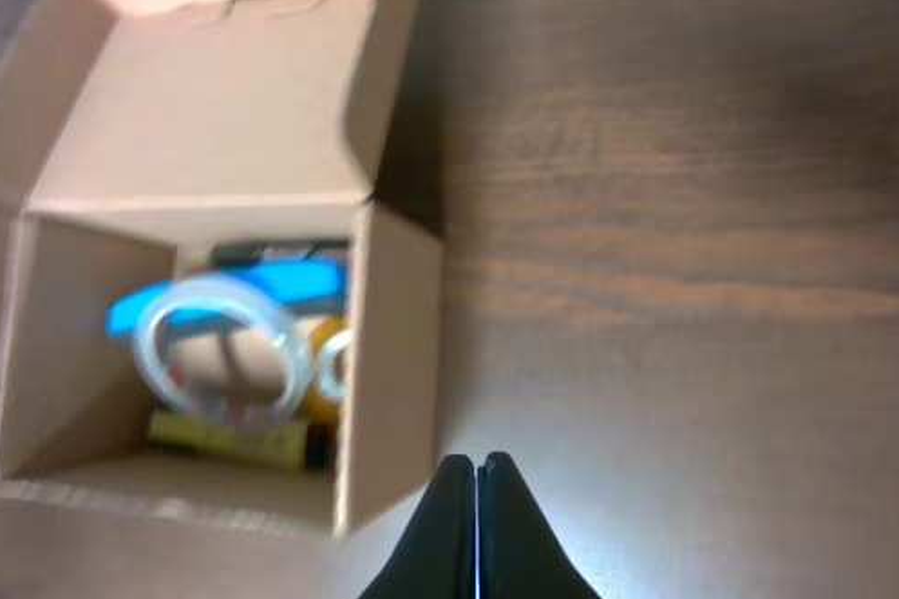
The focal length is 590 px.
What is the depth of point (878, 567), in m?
0.261
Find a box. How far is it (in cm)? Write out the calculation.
Location: (174, 127)
Opposite edges: (11, 247), (440, 247)
Span in pixels = 440 - 11 = 429 px
Actual span ~ 21.3 cm
Distance from the camera = focal length * actual span / span in pixels = 590 * 21.3 / 429 = 29.3 cm
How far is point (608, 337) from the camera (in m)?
0.305
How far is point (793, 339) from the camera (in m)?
0.281
